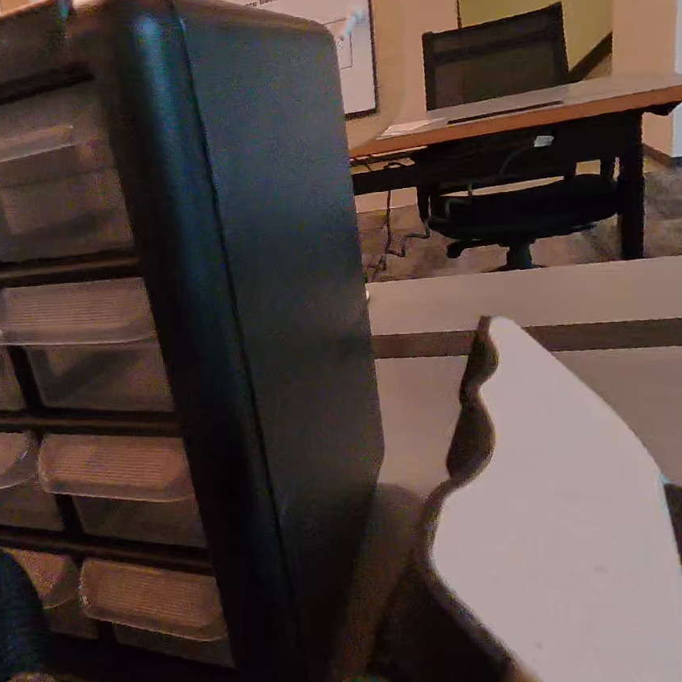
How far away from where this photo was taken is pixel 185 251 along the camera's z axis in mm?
139

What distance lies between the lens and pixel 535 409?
105 millimetres

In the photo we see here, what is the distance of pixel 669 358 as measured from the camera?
1.432 ft

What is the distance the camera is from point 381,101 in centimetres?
47.3

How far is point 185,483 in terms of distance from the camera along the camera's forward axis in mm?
167

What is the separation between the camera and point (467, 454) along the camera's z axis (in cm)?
10.3

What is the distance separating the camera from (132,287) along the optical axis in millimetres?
155
